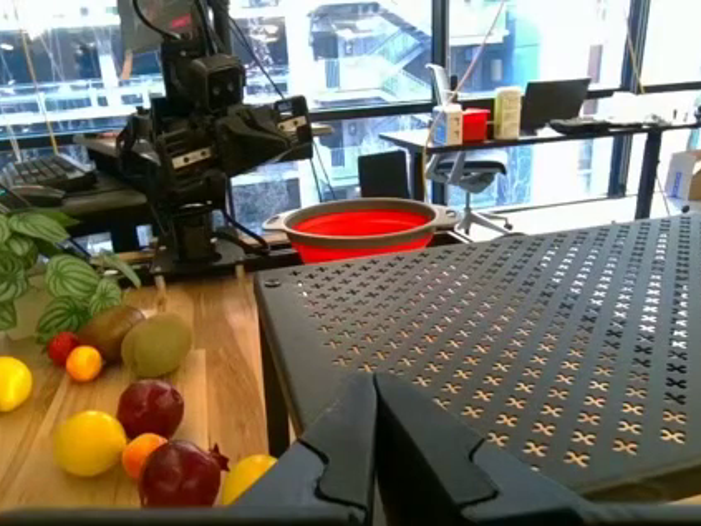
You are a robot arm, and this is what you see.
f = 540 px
> From this photo, how wide is the lemon at (91,437)? Report lengths in mm. A rough figure will do.
approximately 47mm
> Along the viewing direction, how far away is the small orange fruit at (136,453)? Report lengths in mm. A rough figure will do.
approximately 357mm
